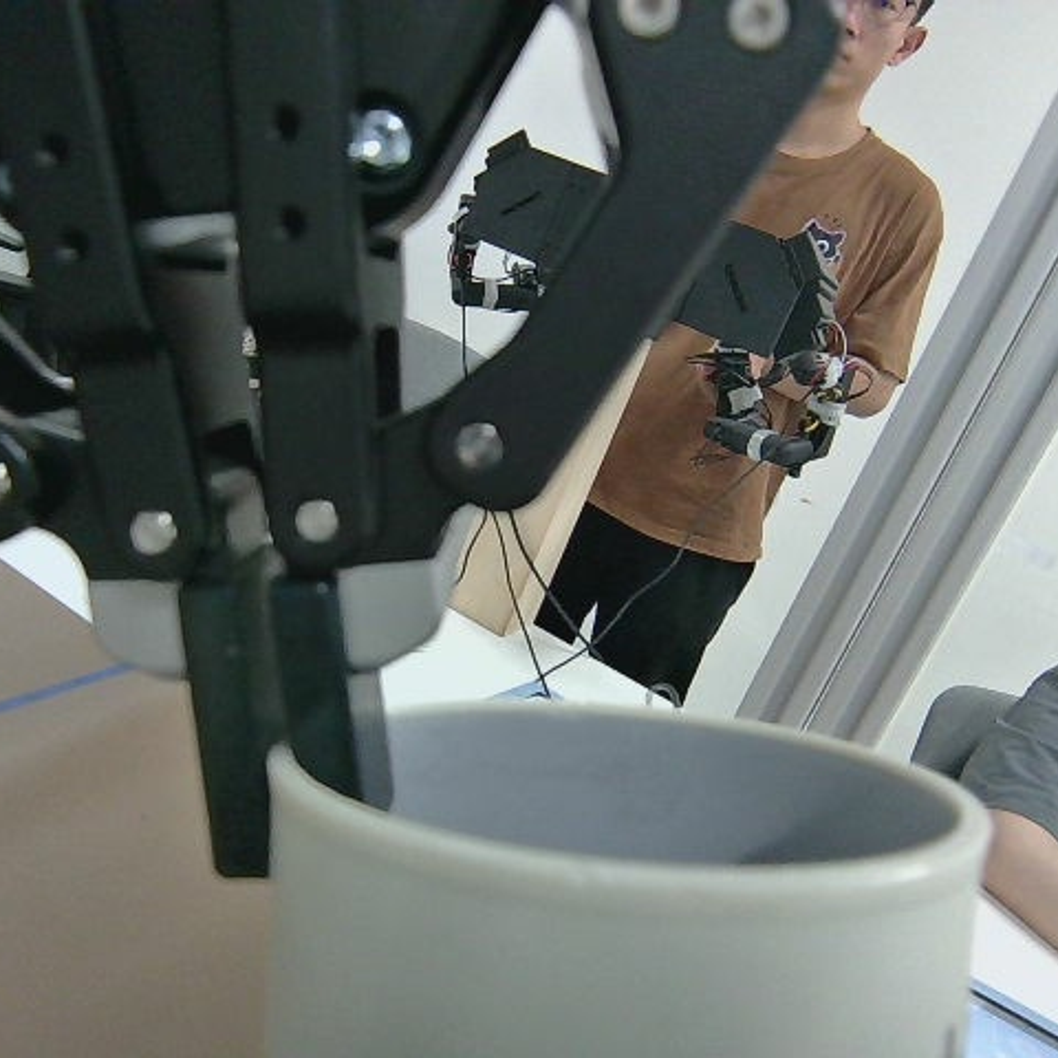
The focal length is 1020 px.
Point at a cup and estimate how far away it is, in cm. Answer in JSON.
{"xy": [583, 880], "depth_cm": 8.2}
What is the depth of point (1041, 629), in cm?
217.4
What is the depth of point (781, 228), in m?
1.50
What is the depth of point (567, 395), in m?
0.10
